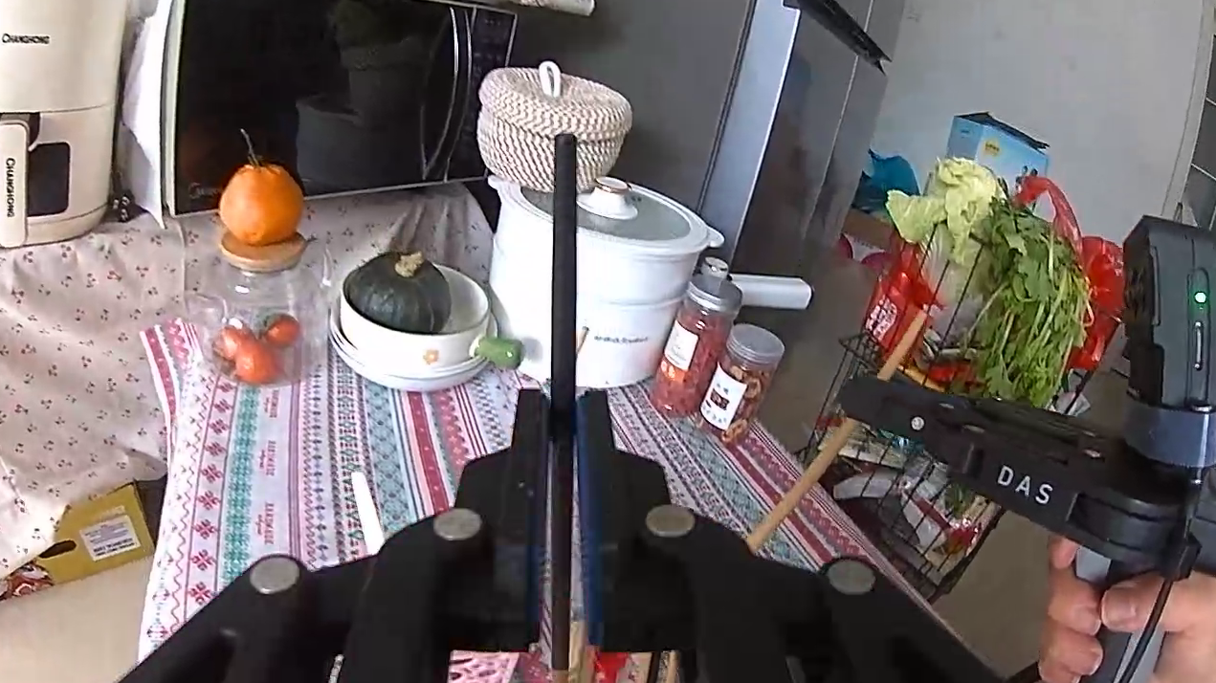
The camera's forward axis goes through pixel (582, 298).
Query: Give the 3D coordinates of the green squash relative to the camera origin, in centimeters, with the axis convention x right, y up, z forward.
Result: [-15.1, -2.8, 53.2]
